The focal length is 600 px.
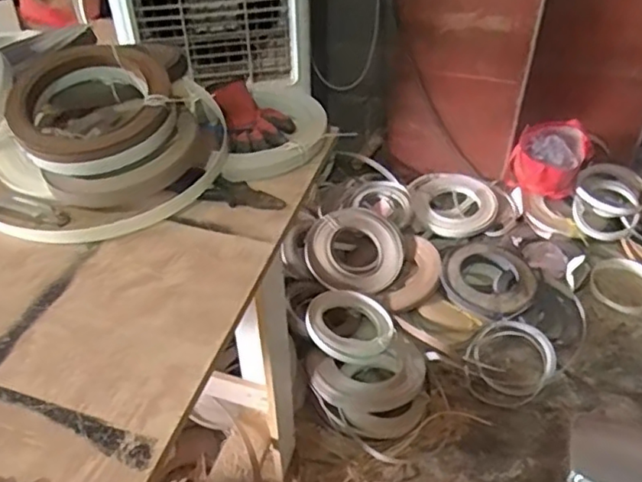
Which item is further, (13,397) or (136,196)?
(136,196)

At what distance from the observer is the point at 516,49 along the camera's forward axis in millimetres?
1998

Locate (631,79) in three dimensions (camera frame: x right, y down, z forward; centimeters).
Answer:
(106.6, -54.9, 210.3)

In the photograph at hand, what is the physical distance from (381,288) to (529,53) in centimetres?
90.7

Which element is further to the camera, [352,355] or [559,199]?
[559,199]

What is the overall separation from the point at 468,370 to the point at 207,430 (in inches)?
29.07

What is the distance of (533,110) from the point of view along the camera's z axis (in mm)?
2111

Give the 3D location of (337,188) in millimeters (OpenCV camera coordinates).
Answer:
(63, -198, 2318)

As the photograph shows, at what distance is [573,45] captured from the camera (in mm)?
2030

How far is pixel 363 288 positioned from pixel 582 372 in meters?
0.69

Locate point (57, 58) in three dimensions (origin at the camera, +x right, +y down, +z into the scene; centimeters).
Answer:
(-49.2, -33.9, 113.6)

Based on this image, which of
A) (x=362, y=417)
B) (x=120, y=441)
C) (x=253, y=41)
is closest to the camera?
(x=120, y=441)

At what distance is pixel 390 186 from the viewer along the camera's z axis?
2.25m

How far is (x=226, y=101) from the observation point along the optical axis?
1075 mm

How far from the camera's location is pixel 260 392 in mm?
1381

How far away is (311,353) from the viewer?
66.83 inches

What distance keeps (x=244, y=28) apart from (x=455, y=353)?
130.6 centimetres

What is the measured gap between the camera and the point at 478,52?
2.07 metres

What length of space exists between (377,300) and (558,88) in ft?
3.20

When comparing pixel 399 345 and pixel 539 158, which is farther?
pixel 539 158

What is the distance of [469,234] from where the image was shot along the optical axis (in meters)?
2.08

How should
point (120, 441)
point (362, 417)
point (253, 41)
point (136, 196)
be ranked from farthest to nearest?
point (253, 41)
point (362, 417)
point (136, 196)
point (120, 441)

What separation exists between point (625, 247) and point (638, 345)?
383 millimetres
